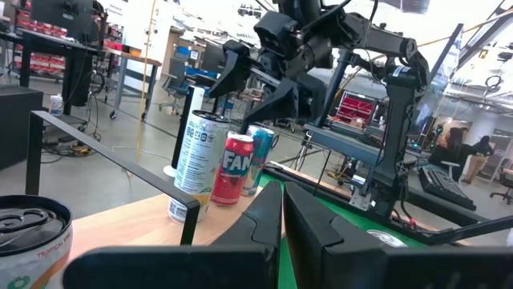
After going 70 cm forward, am I still short of the red Fanta can located at (237, 155)? (yes/no) No
Left/right offset of the red Fanta can located at (237, 155) with respect to the end effector? No need to be exact. Left: 5 cm
How far does the arm still need to advance before the fingertips are even with the blue can located at (262, 135)? No need to be exact. 38 cm
Are you pointing at the blue can located at (262, 135) closely enough that the miss is under 4 cm? (yes/no) No
